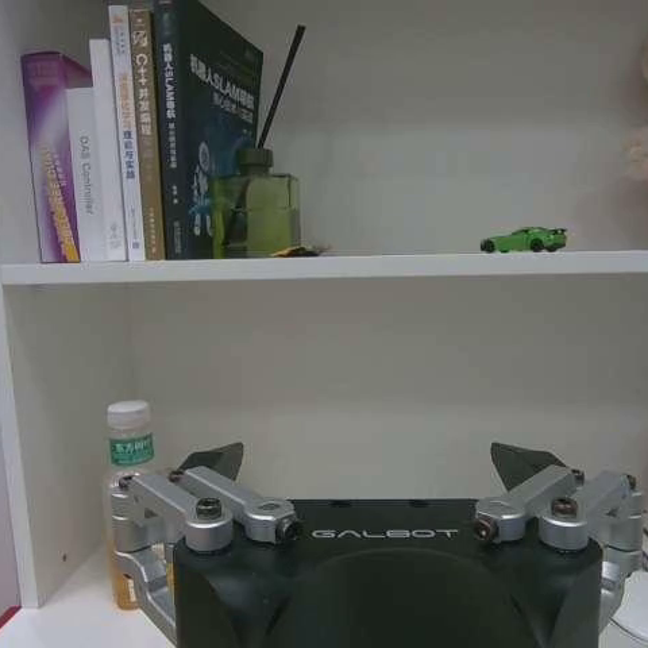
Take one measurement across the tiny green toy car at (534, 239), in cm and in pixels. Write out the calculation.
Actual size: about 8.0 cm
Edge pixels: (481, 241), (566, 238)
Size in pixels = sqrt((566 - 481)^2 + (241 - 238)^2) = 85 px
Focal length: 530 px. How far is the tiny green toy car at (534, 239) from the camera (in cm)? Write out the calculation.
Depth = focal length * actual size / size in pixels = 530 * 8.0 / 85 = 49.9 cm
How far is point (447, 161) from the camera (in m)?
0.665
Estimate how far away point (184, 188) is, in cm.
51.1
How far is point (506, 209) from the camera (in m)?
0.668
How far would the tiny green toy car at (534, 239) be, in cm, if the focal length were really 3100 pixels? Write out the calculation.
Depth = focal length * actual size / size in pixels = 3100 * 8.0 / 85 = 291.8 cm
